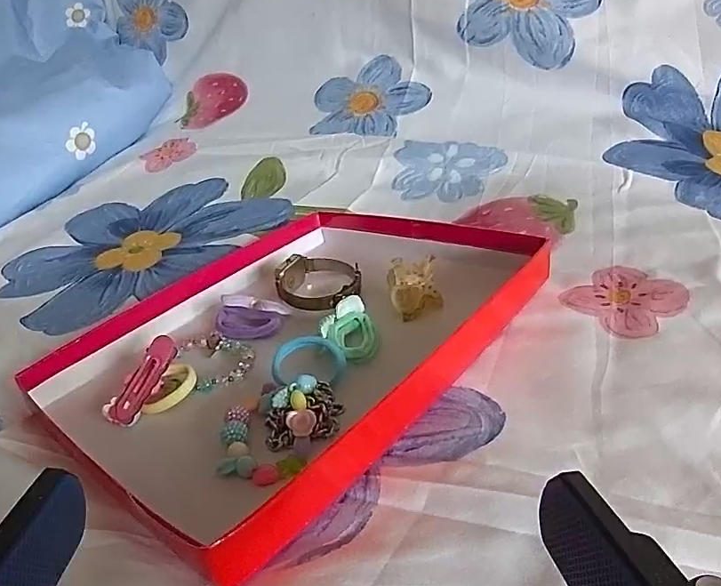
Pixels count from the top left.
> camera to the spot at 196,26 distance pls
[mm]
~690 mm
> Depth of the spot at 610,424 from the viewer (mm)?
~222 mm
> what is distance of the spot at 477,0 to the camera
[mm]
~534 mm
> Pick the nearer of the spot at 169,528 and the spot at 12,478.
The spot at 169,528
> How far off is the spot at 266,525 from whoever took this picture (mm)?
~172 mm
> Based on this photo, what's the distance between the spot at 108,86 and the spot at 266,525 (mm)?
~696 mm
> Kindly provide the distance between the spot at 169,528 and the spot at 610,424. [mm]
~186 mm
